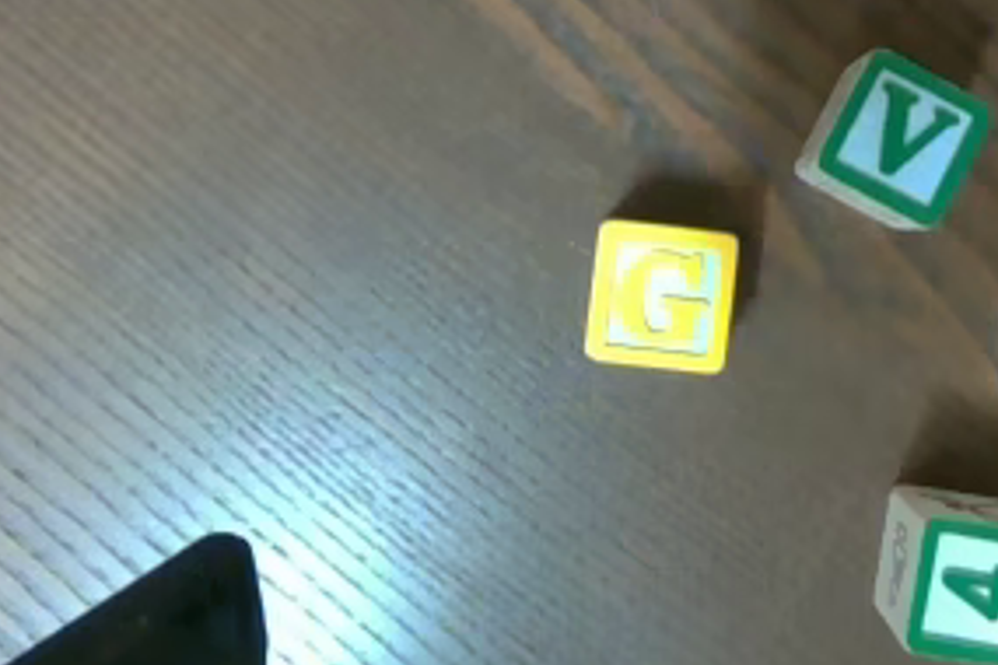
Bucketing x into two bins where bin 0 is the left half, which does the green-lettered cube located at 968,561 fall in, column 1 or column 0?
column 1
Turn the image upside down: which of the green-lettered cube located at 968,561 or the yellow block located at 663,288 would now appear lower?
the yellow block
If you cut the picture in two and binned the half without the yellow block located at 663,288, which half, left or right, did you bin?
left
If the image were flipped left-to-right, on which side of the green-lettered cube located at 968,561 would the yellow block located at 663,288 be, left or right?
right
